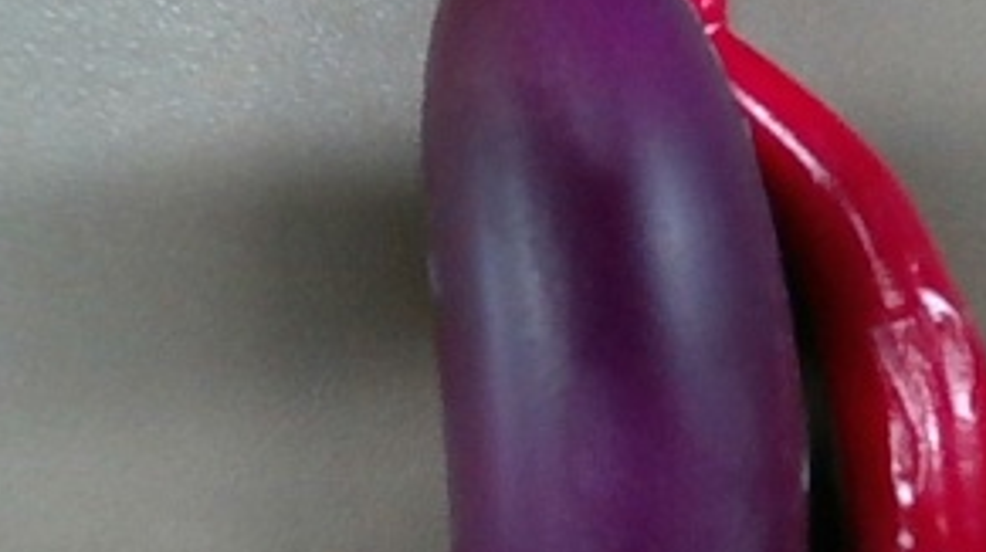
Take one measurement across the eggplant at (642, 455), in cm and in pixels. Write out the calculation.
Physical size ≈ 3.5 cm
Opposite edges: (447, 455), (803, 456)
Apparent size = √((803 - 447)² + (456 - 455)²) = 356 px
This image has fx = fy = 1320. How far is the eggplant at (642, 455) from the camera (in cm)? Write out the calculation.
Depth = focal length · physical size / apparent size = 1320 · 3.5 / 356 = 13.0 cm
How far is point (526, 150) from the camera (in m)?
0.12
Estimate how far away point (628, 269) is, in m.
0.12
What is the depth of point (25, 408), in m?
0.16
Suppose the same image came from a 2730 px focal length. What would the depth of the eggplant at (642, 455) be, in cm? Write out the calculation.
Depth = focal length · physical size / apparent size = 2730 · 3.5 / 356 = 26.8 cm
